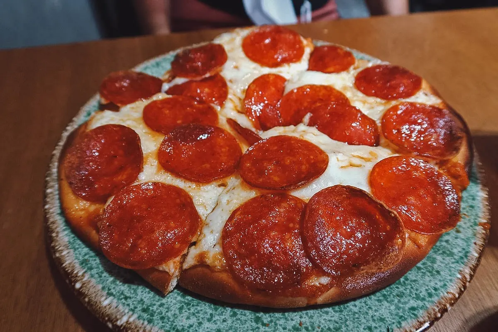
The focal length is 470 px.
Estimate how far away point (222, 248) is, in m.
0.233
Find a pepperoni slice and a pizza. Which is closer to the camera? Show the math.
Pepperoni slice: pixel (351, 232), depth ≈ 22.8 cm
Pizza: pixel (267, 172), depth ≈ 25.3 cm
Depths: 22.8 < 25.3
Answer: pepperoni slice
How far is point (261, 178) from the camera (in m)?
0.251
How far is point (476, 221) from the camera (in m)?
0.263
